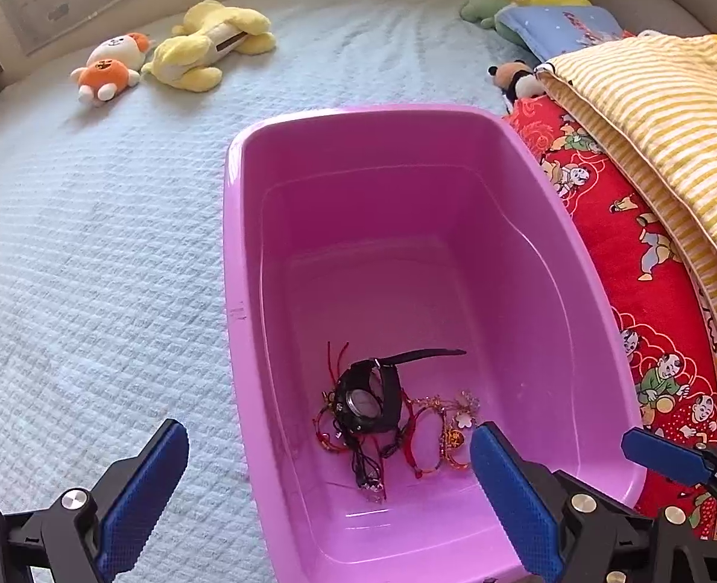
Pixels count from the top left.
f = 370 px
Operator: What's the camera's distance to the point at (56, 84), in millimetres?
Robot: 600 mm
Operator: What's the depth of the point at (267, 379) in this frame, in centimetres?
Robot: 21.0 cm
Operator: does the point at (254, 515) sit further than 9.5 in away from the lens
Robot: yes
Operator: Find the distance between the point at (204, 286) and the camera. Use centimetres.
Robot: 40.4 cm
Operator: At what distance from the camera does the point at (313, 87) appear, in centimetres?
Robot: 57.0 cm
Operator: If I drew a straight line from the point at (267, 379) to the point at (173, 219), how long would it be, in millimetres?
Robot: 332 mm
